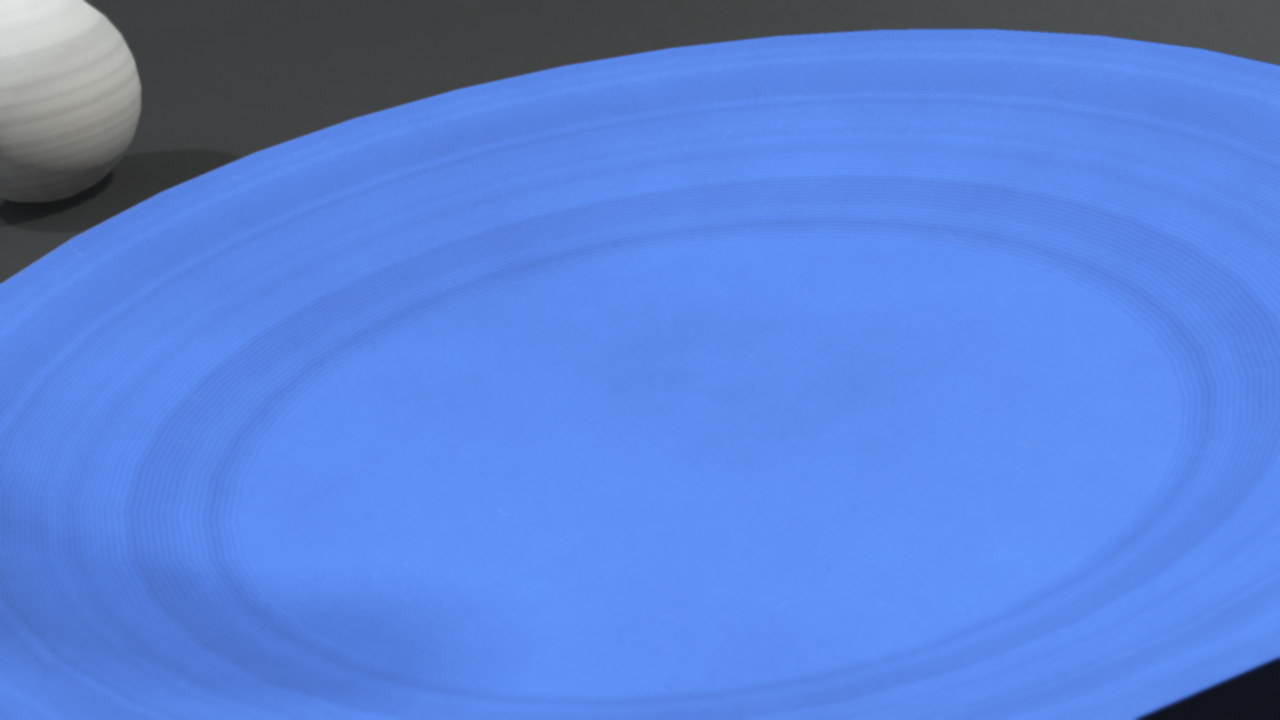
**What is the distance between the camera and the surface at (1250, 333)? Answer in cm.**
29.4 centimeters

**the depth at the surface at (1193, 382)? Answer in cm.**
29.0 centimeters

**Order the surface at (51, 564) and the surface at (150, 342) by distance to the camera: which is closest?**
the surface at (51, 564)

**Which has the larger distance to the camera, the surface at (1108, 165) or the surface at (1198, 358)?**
the surface at (1108, 165)

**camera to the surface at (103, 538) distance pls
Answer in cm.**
28.3 centimeters

